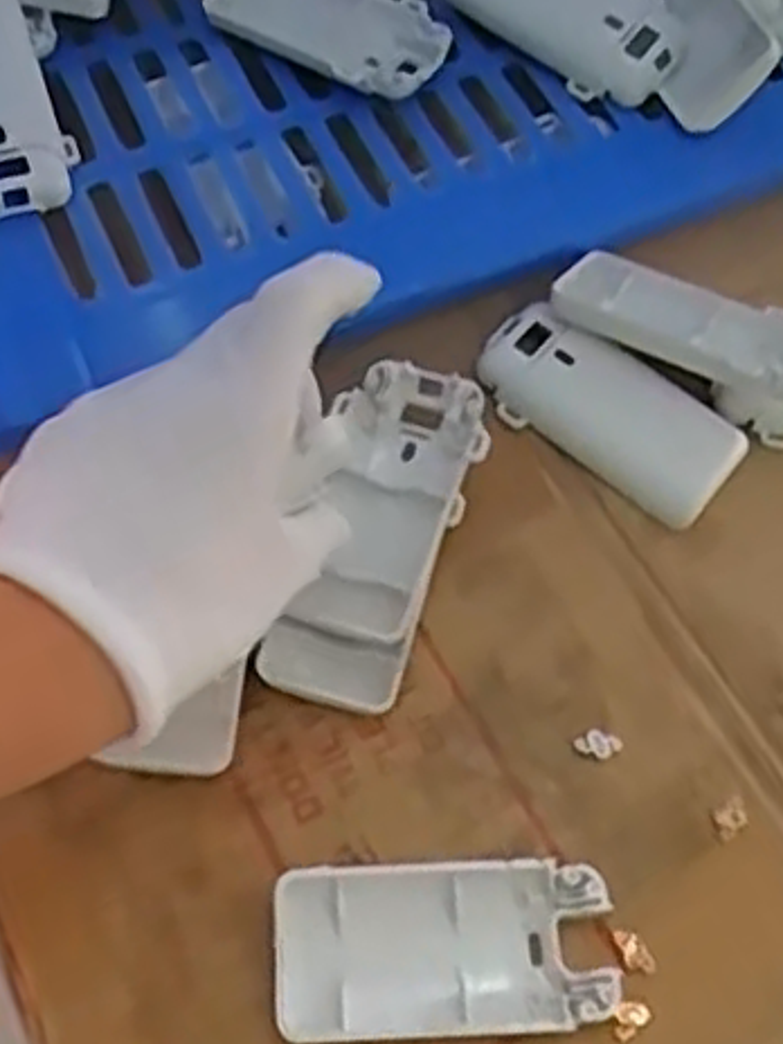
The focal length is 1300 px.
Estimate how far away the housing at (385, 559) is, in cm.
42.5
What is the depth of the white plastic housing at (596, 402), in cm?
46.8
